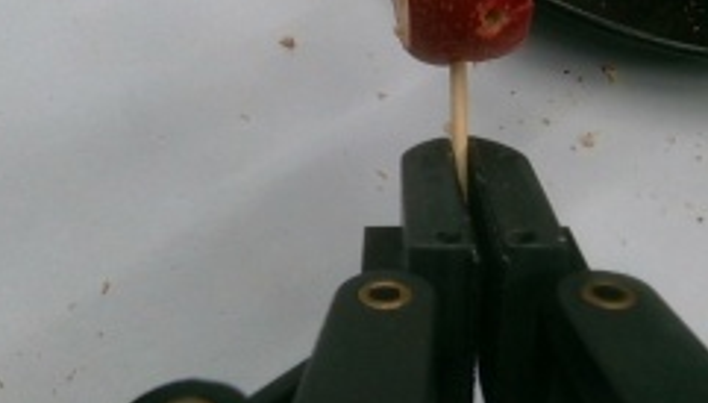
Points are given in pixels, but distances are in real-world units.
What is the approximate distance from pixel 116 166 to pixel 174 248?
0.028 m

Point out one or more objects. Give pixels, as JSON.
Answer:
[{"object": "thin wooden skewer", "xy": [459, 110]}]

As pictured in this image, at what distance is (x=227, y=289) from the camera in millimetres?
145

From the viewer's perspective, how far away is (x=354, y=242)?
15.2 centimetres

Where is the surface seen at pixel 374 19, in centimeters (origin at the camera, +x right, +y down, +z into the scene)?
(0.6, -5.6, 19.2)

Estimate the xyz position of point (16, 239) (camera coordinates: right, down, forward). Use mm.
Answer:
(-75, 8, 147)

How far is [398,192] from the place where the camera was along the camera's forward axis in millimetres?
161

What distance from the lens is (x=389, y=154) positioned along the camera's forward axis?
16.6cm

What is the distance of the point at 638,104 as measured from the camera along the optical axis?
0.183m

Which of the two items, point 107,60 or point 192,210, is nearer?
point 192,210

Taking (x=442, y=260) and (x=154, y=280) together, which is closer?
(x=442, y=260)

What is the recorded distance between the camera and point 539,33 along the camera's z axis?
19.4 cm

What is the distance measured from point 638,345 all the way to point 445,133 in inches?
4.50

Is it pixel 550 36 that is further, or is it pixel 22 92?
pixel 550 36

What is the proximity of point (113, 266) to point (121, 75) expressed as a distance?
5.6 centimetres

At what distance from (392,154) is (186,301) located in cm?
6.2

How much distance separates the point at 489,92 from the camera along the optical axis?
0.180m

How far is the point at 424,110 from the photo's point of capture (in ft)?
0.574
